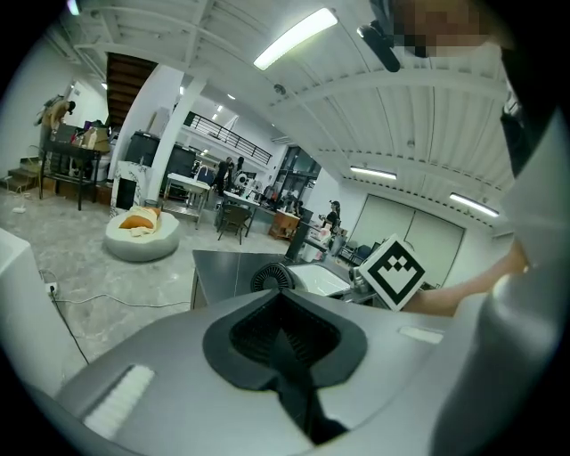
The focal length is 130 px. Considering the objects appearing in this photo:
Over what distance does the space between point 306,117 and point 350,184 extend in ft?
11.106

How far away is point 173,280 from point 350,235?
5.312 m

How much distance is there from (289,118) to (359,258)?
468.7 cm

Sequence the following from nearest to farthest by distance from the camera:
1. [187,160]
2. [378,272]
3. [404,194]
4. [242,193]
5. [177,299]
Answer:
1. [378,272]
2. [177,299]
3. [187,160]
4. [242,193]
5. [404,194]

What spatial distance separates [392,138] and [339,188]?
11.165 feet

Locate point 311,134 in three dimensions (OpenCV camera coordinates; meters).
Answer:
(0.800, -2.454, 3.156)

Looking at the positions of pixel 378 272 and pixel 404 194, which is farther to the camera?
pixel 404 194

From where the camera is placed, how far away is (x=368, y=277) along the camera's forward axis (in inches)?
4.98

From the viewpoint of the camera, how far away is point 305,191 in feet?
17.726

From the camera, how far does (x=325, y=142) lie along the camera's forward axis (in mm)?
3241

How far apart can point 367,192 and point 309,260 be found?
515.1 cm

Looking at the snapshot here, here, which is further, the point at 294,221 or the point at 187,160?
the point at 294,221

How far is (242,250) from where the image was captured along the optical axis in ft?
7.444

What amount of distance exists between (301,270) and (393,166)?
3789 millimetres

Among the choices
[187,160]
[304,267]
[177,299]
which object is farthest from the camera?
[187,160]

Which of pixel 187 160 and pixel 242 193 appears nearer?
pixel 187 160

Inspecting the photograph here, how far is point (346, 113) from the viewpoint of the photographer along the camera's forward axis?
6.111 feet

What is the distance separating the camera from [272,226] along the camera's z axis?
3.898 metres

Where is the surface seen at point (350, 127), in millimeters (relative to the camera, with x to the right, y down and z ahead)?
(1409, -2013, 2201)

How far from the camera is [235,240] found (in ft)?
8.301

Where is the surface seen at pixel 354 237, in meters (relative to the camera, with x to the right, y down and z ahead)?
(2.786, 0.435, 4.777)

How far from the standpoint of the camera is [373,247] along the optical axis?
3.544 m

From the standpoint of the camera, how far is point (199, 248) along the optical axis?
170.5 cm
